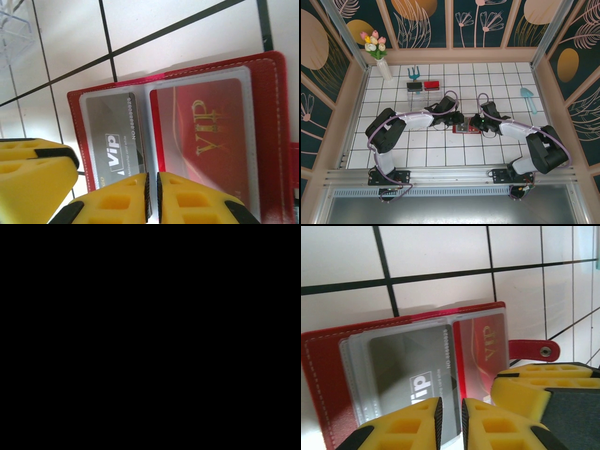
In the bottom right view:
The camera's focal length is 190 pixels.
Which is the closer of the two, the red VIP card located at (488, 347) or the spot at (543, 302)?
Closer: the red VIP card located at (488, 347)

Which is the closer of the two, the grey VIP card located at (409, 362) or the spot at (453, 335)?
Closer: the grey VIP card located at (409, 362)

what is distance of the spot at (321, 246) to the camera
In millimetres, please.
Roughly 90 mm from the viewpoint.

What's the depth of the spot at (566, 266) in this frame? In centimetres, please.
I'd estimate 27.4 cm.

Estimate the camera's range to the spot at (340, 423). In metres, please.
Its depth is about 0.095 m.

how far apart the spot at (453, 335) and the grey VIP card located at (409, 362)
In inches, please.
Approximately 1.5 in.

